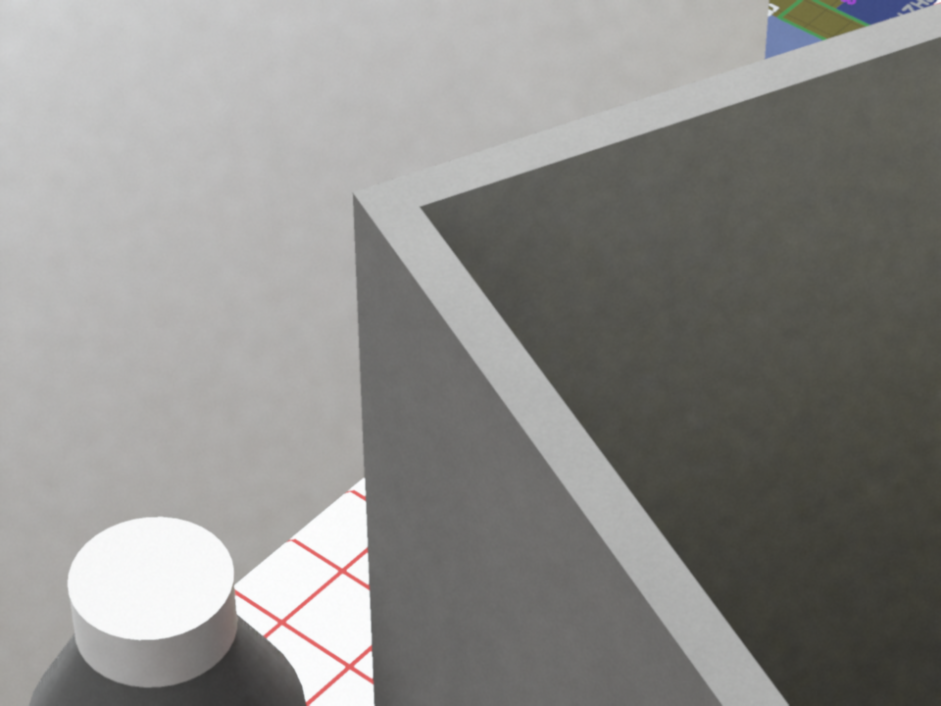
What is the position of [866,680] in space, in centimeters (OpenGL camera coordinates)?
(8.2, -6.8, -64.6)

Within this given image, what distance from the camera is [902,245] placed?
56.1cm

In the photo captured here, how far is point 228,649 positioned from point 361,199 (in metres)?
0.112

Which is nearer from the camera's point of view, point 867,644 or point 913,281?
point 913,281

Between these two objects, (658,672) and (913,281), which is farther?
(913,281)

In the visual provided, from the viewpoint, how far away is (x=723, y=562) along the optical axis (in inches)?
23.51

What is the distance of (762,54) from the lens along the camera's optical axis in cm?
147.8

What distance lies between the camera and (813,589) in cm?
61.6

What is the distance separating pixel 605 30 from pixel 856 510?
0.763 m

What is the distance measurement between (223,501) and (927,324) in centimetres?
72.7

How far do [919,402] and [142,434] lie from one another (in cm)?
65.2

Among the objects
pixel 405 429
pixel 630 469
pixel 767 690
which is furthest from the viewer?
pixel 630 469

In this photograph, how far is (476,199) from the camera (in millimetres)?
504

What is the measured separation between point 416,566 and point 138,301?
2.113 ft

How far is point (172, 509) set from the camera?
125.0cm

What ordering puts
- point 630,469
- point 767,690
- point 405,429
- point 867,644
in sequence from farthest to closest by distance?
point 867,644
point 630,469
point 405,429
point 767,690

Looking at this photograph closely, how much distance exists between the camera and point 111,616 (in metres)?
0.560

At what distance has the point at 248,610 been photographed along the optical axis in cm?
73.2

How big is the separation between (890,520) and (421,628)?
116 mm

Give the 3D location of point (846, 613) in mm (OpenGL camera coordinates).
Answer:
(76, -52, -627)

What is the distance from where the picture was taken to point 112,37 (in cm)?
108.2

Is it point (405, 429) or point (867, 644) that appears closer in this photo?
point (405, 429)

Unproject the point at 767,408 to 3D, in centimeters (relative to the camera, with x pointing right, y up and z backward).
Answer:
(5.4, -1.0, -57.3)
